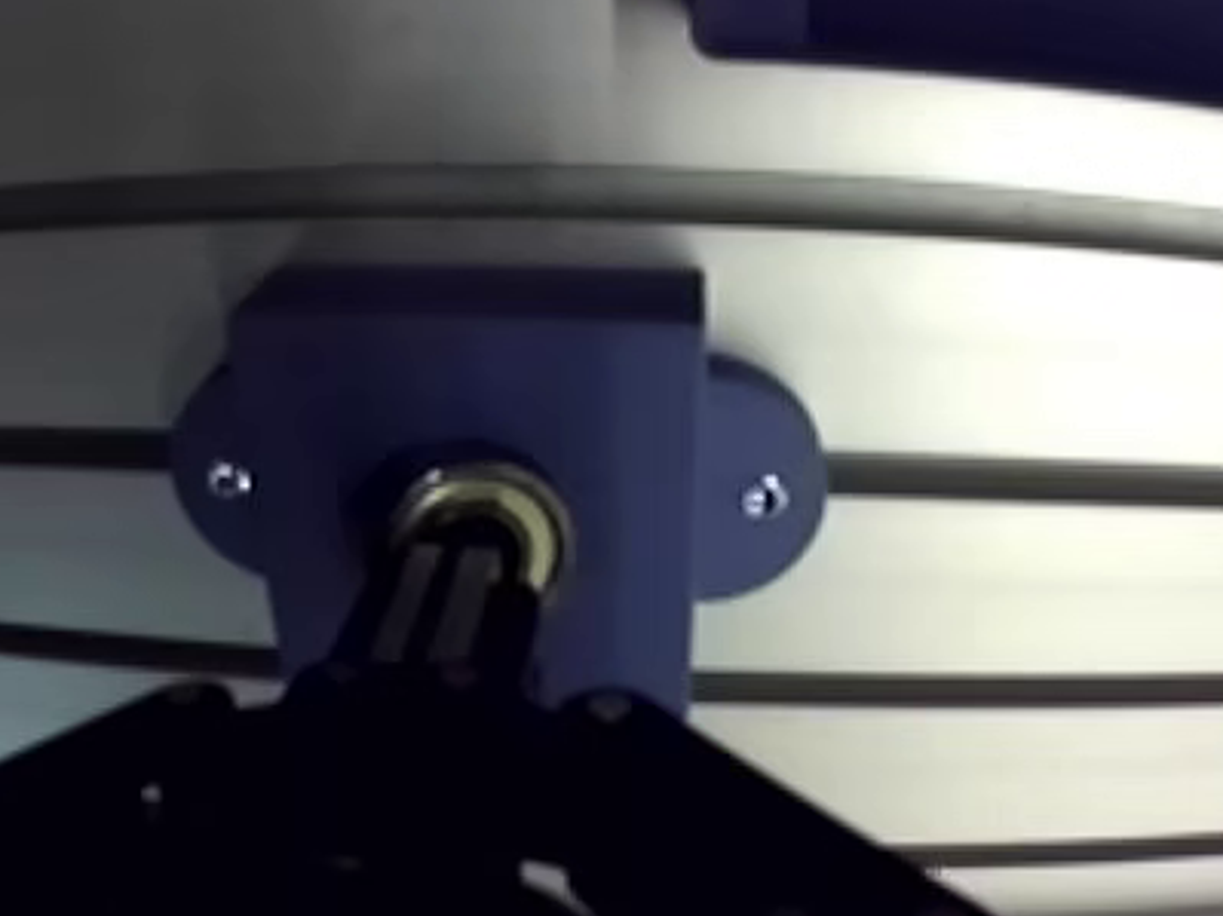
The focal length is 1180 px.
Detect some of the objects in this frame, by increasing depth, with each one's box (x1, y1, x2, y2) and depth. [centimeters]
- brass ring: [389, 463, 570, 594], 18.3 cm
- blue mounting block: [172, 267, 825, 711], 18.5 cm
- metal bolt: [742, 472, 791, 521], 20.7 cm
- metal bolt: [205, 460, 254, 502], 20.8 cm

